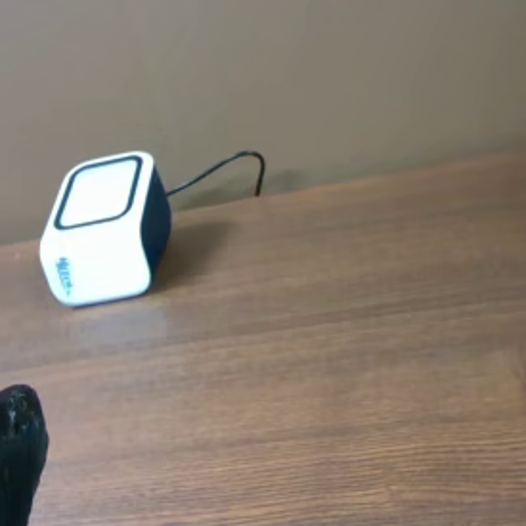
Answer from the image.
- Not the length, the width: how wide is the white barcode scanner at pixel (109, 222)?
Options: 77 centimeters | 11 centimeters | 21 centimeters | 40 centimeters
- 11 centimeters
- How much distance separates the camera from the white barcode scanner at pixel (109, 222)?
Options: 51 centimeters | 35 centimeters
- 51 centimeters
